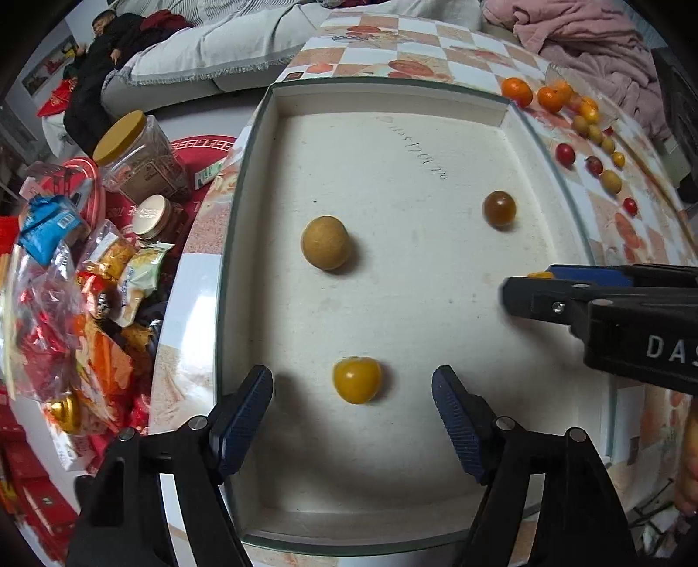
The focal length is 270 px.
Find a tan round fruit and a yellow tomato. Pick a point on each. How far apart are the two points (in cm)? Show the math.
Tan round fruit: at (326, 243), depth ≈ 12.4 cm
Yellow tomato: at (356, 379), depth ≈ 10.9 cm
Offset in the image plane ≈ 6.1 cm
Depth offset = 12.4 - 10.9 = 1.5 cm
Straight-line distance = sqrt(offset in the image plane^2 + depth offset^2) = sqrt(6.1^2 + 1.5^2) = 6.3 cm
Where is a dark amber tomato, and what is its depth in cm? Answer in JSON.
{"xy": [498, 208], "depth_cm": 13.7}
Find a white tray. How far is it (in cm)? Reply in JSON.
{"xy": [435, 143], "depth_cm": 17.3}
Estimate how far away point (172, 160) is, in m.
0.342
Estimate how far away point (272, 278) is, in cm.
14.1
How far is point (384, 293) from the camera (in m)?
0.139
